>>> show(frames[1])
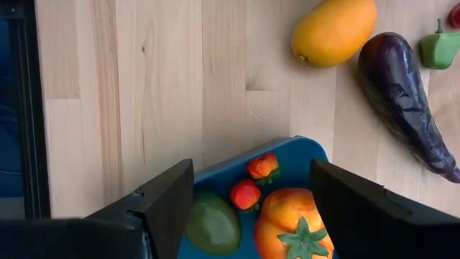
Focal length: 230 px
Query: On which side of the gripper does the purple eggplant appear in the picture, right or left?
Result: right
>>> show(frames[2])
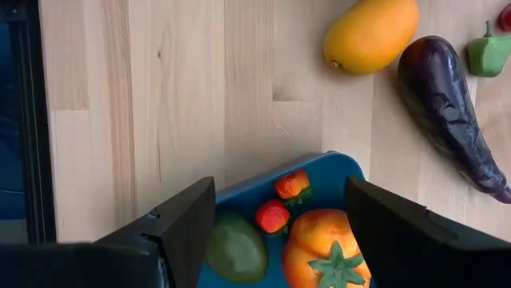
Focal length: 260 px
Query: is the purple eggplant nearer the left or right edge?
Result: right
